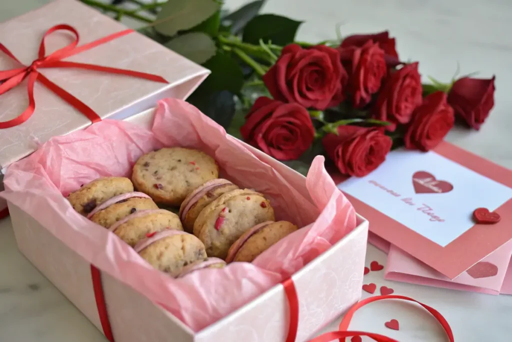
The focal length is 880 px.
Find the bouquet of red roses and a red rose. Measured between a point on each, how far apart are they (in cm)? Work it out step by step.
Bouquet of red roses: at (357, 103), depth ≈ 70.9 cm
Red rose: at (307, 77), depth ≈ 68.2 cm
Difference in the image plane ≈ 4.5 cm
Depth difference = 70.9 - 68.2 = 2.7 cm
Total distance = sqrt(difference in the image plane^2 + depth difference^2) = sqrt(4.5^2 + 2.7^2) = 5.2 cm
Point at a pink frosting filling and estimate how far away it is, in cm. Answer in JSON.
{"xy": [115, 201], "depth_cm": 58.8}
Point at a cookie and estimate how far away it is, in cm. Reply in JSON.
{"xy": [172, 174], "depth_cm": 62.4}
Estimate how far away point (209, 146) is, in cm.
65.1
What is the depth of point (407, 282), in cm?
61.6
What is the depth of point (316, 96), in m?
0.683
